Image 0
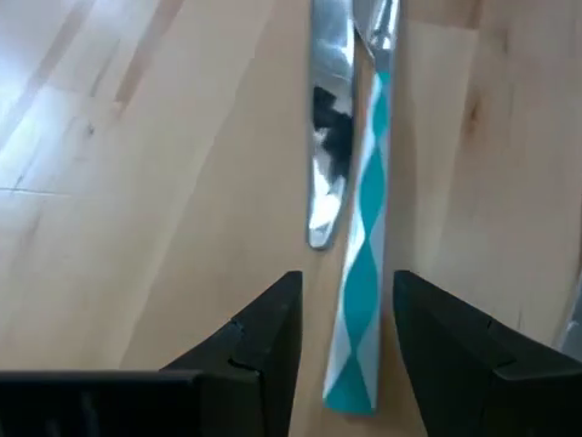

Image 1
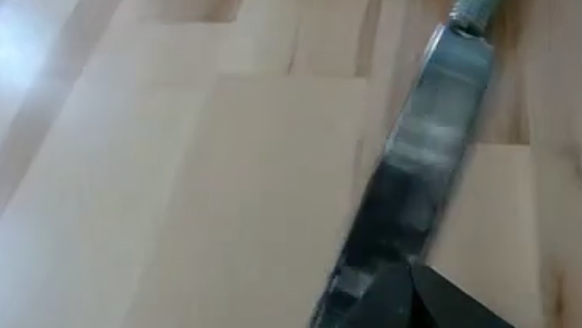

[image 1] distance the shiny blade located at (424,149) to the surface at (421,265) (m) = 0.034
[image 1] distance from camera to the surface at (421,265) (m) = 0.102
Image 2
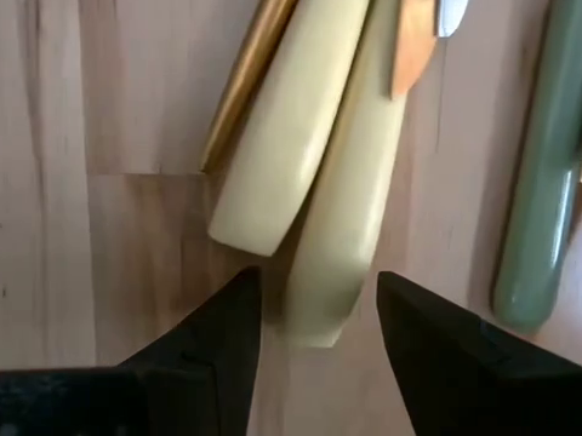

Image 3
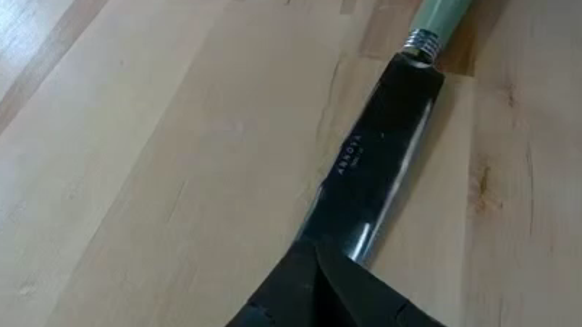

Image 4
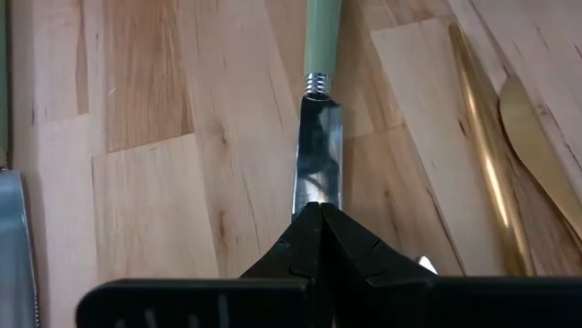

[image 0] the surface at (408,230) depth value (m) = 0.116
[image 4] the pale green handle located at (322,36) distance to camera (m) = 0.117
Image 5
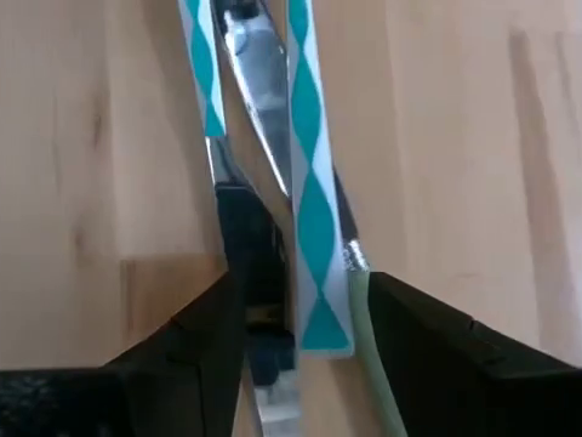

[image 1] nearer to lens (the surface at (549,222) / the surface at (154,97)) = surface at (549,222)
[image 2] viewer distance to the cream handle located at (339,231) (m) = 0.095
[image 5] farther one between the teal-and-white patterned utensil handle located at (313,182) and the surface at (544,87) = surface at (544,87)
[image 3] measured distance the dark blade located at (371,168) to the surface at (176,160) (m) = 0.053
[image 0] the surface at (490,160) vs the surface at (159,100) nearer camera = surface at (490,160)
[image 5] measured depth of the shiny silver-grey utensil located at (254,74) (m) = 0.121
